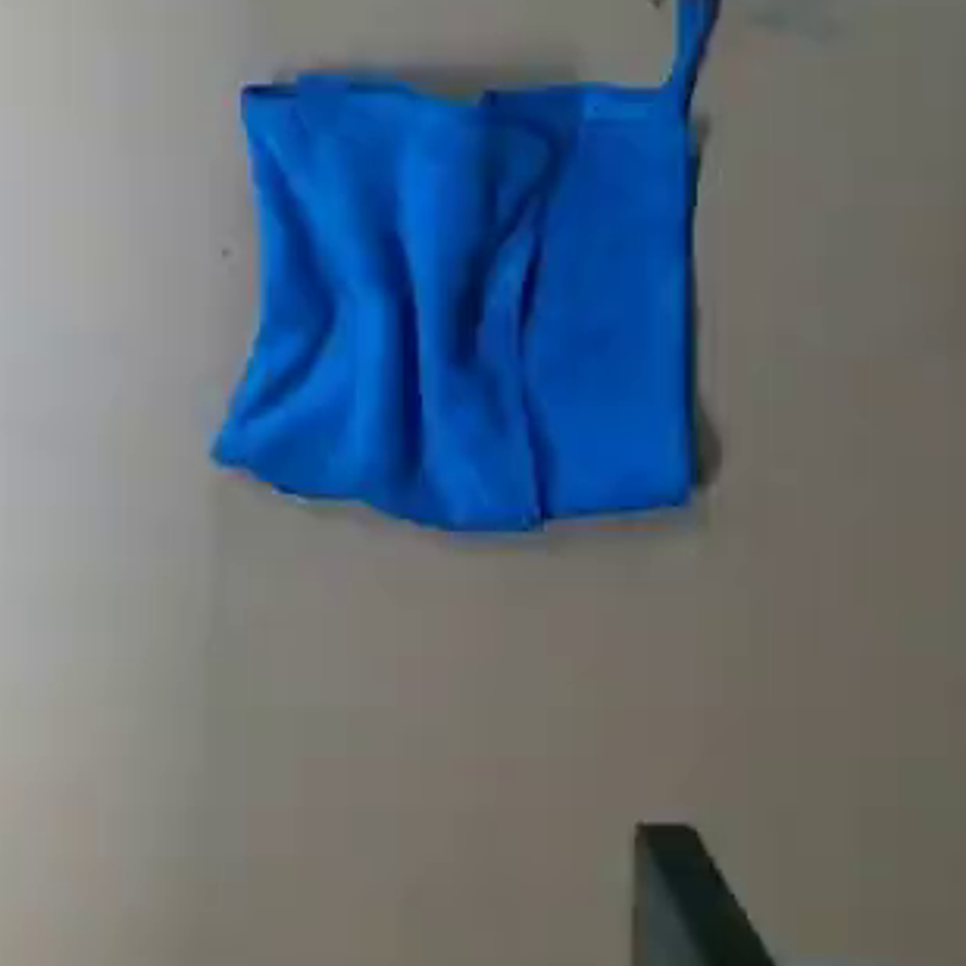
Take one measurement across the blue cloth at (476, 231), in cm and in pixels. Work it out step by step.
Actual size ≈ 14.2 cm
Endpoints: (259, 221), (690, 241)
Apparent size = √((690 − 259)² + (241 − 221)²) = 431 px
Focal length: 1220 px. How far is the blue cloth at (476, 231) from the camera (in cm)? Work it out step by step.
Depth = focal length × actual size / apparent size = 1220 × 14.2 / 431 = 40.2 cm
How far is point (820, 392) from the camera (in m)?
0.42
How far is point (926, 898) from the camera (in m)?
0.46
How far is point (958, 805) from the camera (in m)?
0.45
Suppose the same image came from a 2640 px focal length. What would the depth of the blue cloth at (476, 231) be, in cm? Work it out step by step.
Depth = focal length × actual size / apparent size = 2640 × 14.2 / 431 = 87.0 cm
